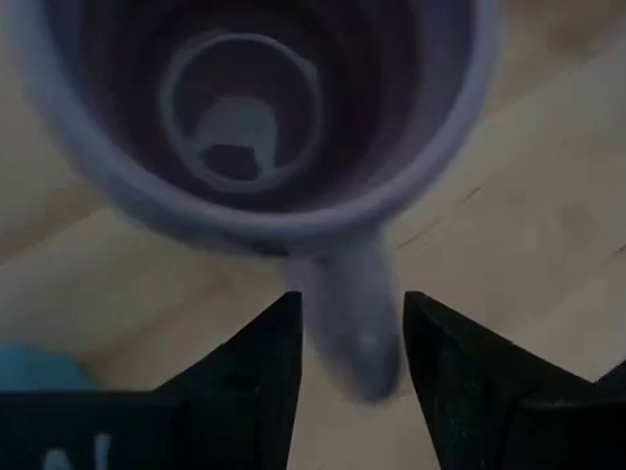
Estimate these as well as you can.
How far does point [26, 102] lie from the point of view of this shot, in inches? 6.0 in
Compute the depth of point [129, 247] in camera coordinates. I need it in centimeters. 16.6 cm
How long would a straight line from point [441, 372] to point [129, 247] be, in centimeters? 13.1 cm
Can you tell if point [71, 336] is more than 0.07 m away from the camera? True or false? true
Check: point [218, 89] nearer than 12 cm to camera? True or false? false
